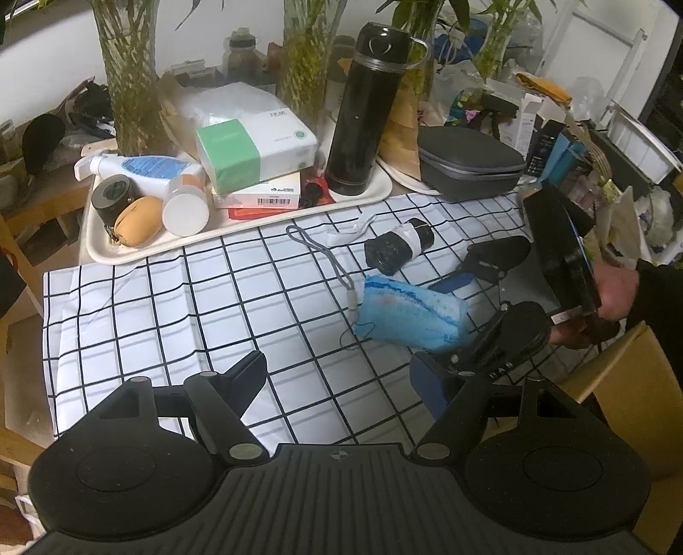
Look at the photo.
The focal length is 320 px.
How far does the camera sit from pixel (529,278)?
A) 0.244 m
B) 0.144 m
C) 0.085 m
A
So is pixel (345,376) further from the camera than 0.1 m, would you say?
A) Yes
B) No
A
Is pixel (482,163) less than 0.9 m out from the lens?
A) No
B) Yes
B
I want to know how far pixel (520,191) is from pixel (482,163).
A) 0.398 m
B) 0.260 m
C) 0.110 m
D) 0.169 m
D
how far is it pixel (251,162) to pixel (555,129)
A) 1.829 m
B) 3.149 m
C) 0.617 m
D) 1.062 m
C
